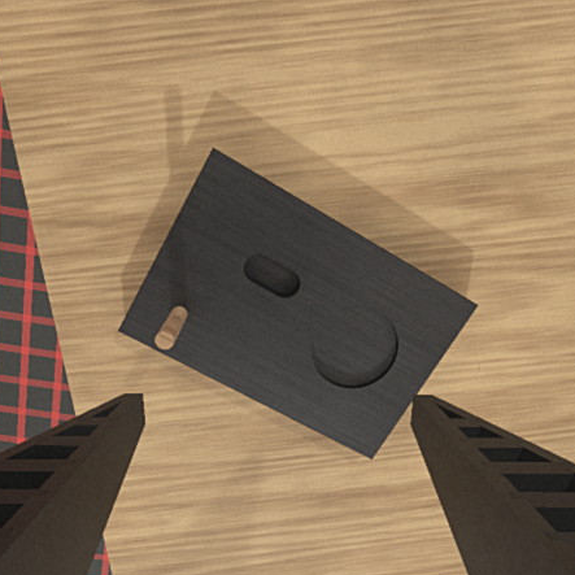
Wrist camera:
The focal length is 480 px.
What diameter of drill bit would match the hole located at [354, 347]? 3.5 centimeters
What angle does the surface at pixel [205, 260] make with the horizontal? 0 degrees
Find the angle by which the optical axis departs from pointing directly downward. 13 degrees
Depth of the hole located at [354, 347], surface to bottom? 0.3 centimeters
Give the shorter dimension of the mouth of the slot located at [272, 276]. 1.1 centimeters
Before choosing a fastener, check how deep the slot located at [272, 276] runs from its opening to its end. 1.0 centimeters
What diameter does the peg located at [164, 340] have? 0.6 centimeters
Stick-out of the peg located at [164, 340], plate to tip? 3.2 centimeters
